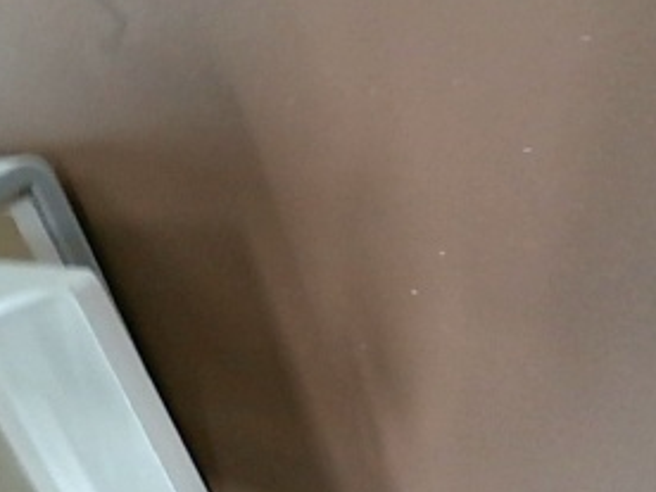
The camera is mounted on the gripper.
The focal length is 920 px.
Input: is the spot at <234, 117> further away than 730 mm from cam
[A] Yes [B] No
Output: [B] No
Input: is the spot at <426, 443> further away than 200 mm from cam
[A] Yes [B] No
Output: [A] Yes
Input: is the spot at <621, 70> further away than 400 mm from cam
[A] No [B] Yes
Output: [A] No
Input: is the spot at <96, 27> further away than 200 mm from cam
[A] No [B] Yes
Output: [B] Yes
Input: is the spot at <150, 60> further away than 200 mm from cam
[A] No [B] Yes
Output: [B] Yes
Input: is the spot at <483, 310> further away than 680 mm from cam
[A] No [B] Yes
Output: [A] No
